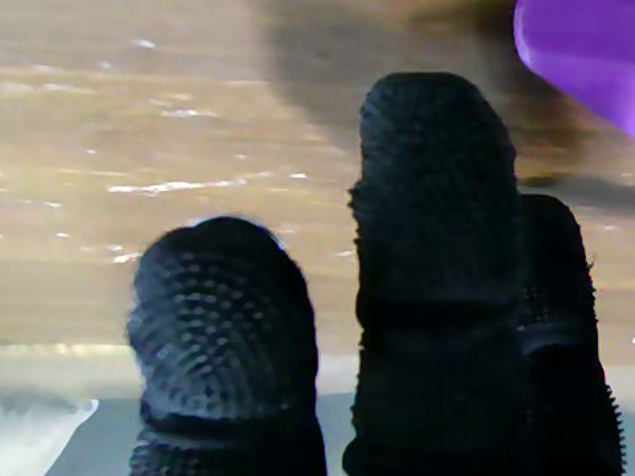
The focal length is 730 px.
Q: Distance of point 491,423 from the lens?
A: 85 millimeters
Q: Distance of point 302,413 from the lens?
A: 96 millimeters
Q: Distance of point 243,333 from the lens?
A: 86 millimeters
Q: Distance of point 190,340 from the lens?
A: 87 millimeters
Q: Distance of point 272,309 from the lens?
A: 88 millimeters
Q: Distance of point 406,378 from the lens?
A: 85 millimeters
